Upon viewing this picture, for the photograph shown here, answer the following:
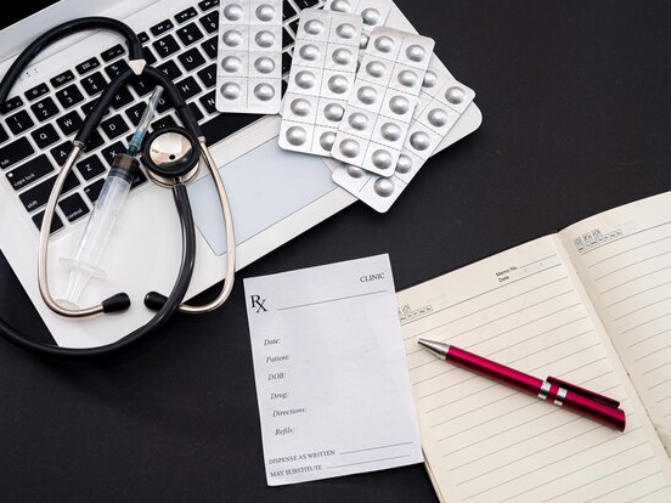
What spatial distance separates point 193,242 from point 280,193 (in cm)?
10

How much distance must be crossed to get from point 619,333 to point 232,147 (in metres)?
0.39

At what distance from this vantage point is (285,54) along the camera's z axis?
2.41 ft

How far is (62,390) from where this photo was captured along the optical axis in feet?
2.16

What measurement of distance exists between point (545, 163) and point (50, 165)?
0.46 meters

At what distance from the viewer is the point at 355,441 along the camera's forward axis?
25.7 inches

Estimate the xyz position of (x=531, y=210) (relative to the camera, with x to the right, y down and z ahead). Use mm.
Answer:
(186, -39, 728)

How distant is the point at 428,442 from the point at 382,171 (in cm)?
24

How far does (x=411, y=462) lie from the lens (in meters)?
0.65

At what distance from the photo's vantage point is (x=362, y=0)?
75cm

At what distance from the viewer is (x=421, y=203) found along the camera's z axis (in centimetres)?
72

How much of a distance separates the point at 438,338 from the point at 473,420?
0.08 metres

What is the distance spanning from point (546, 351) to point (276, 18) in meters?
0.40

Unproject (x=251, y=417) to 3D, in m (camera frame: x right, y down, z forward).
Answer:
(-0.07, 0.14, 0.66)

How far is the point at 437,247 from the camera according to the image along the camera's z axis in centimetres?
71

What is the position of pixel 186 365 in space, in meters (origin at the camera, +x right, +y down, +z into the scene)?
(-0.13, 0.10, 0.67)

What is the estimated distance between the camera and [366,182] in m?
0.71

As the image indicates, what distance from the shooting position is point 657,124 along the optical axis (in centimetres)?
76
